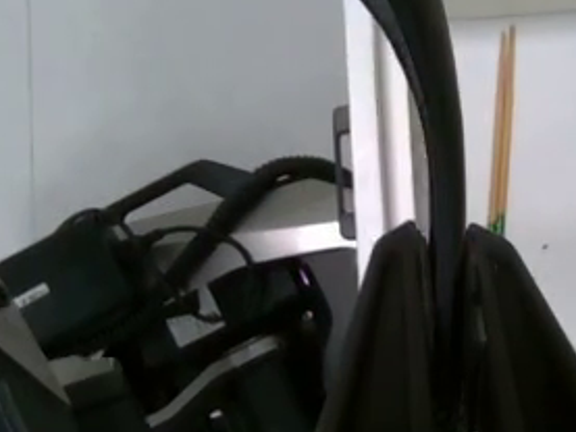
Query: what depth is the surface at column 202, row 221 at
(A) 76.4 centimeters
(B) 45.7 centimeters
Result: A
Query: Determine whether the surface at column 192, row 430 or the surface at column 246, row 59 is closer to the camera.
(A) the surface at column 192, row 430
(B) the surface at column 246, row 59
Result: A
Query: Depth of the surface at column 547, row 237 from the viewer?
(A) 28.4 centimeters
(B) 14.7 centimeters
(C) 54.7 centimeters
(D) 7.6 centimeters
Result: C
